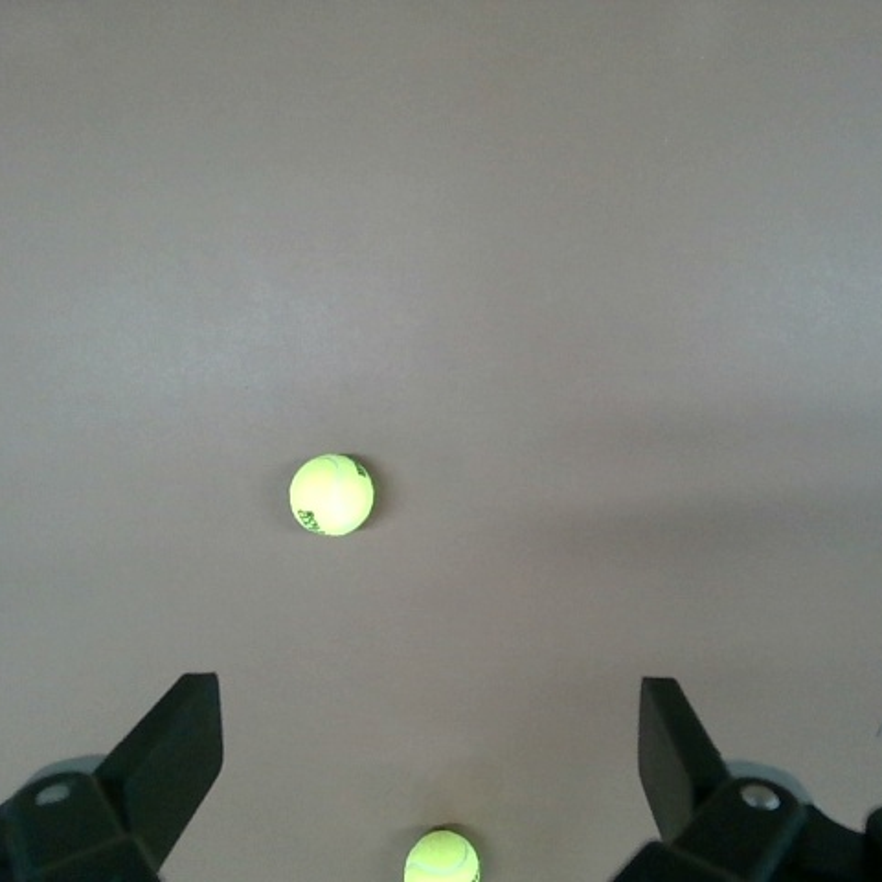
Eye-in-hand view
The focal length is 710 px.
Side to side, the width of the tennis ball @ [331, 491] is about 7 centimeters.
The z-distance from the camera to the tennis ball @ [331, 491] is 58 centimeters.
